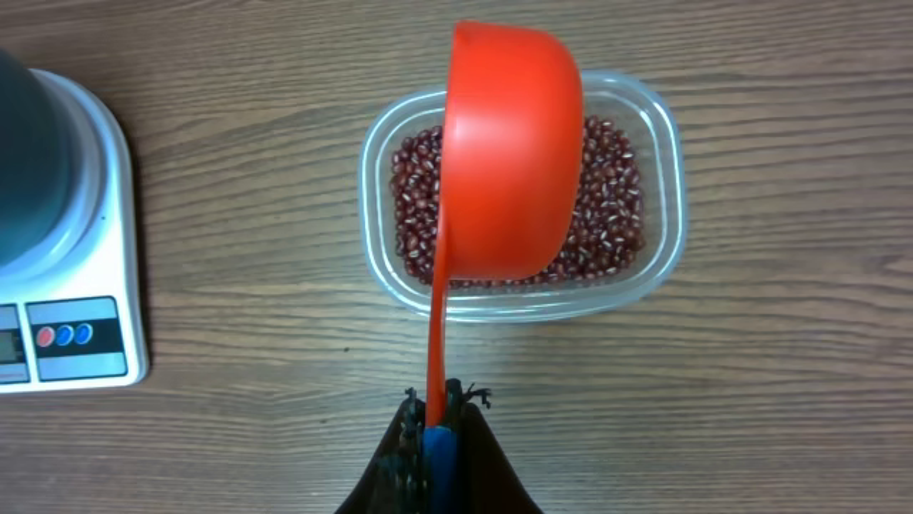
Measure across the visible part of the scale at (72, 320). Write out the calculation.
Real size ≈ 20.7 cm
Edge pixels: (74, 83), (74, 389)
Size in pixels = 389 - 83 = 306 px
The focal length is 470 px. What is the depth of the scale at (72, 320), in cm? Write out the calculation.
Distance = focal length * real size / size in pixels = 470 * 20.7 / 306 = 31.8 cm
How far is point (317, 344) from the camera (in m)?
0.31
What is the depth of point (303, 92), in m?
0.32
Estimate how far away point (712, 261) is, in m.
0.28
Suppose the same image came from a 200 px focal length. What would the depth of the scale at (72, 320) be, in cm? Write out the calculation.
Distance = focal length * real size / size in pixels = 200 * 20.7 / 306 = 13.5 cm
